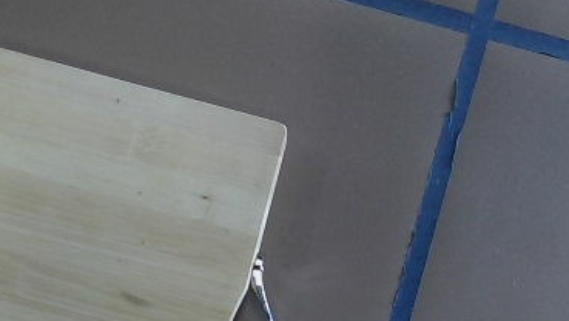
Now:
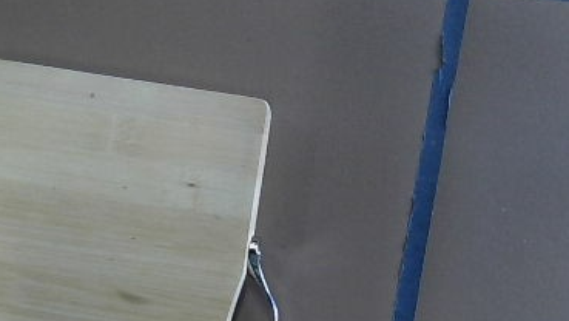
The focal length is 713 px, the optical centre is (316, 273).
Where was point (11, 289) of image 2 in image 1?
[17, 279]
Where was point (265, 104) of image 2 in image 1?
[284, 127]
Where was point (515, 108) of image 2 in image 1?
[518, 158]
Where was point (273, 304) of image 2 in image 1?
[271, 320]
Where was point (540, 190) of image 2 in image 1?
[533, 237]
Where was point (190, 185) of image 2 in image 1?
[203, 198]
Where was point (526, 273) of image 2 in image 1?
[512, 314]
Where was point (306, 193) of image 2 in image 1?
[312, 216]
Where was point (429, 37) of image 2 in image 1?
[444, 82]
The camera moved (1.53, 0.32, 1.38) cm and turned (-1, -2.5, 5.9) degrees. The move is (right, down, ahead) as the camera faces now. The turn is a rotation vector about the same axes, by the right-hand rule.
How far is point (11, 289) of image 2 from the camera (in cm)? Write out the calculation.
Match in image 1: (17, 279)
Lens distortion: small
With the camera's turn undone = (17, 279) rotated by (1, 2.5, -5.9) degrees = (55, 295)
Parallax in x = 55 − 11 = 44 px
Pixels from centre = 55 − 316 = -261 px
Depth = (focal length × move right − pixels from centre × move ahead) / parallax = (713 × 1.53 − (-261) × 1.38) / 44 = (1090.89 − (-360.18)) / 44 = 1451.07 / 44 = 33.0 cm
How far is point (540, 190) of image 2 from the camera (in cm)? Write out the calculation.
Match in image 1: (533, 237)
Lens distortion: small
With the camera's turn undone = (533, 237) rotated by (1, 2.5, -5.9) degrees = (562, 200)
Parallax in x = 562 − 540 = 22 px
Pixels from centre = 562 − 316 = 246 px
Depth = (focal length × move right − pixels from centre × move ahead) / parallax = (713 × 1.53 − 246 × 1.38) / 22 = (1090.89 − 339.48) / 22 = 751.41 / 22 = 34.2 cm
